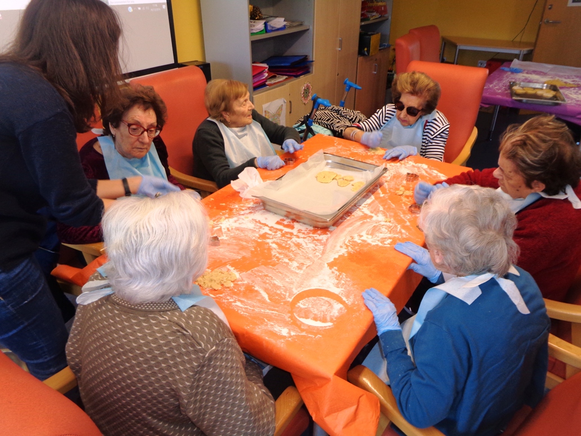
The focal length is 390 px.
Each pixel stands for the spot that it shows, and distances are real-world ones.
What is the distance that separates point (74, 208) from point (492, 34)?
6.52m

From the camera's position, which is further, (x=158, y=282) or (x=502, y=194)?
(x=502, y=194)

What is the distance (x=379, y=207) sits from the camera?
1727 mm

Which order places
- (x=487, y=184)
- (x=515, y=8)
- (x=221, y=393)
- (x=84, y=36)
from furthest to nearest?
1. (x=515, y=8)
2. (x=487, y=184)
3. (x=84, y=36)
4. (x=221, y=393)

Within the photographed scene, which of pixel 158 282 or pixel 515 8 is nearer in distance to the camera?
pixel 158 282

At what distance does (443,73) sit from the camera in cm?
276

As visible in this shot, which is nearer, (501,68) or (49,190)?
(49,190)

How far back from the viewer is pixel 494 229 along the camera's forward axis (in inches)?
41.8

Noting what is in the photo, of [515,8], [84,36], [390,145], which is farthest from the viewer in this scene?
[515,8]

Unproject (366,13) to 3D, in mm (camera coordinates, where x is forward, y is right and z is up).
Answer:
(5043, 988, 2650)

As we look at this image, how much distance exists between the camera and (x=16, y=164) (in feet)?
3.69

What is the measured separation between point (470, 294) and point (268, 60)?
3.28 metres

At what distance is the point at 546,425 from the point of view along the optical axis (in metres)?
0.92

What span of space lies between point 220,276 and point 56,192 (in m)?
0.55

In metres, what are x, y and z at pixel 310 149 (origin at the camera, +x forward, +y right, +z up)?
(2.32, 0.12, 0.41)

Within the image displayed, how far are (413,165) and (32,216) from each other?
179 cm

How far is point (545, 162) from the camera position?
1429 mm

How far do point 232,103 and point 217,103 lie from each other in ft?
0.30

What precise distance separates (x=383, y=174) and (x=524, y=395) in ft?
3.50

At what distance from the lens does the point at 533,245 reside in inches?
57.3

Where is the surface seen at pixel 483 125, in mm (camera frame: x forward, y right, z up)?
(5254, 2616, 1251)

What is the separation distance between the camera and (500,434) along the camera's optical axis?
3.88ft

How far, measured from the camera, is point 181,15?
9.72 ft
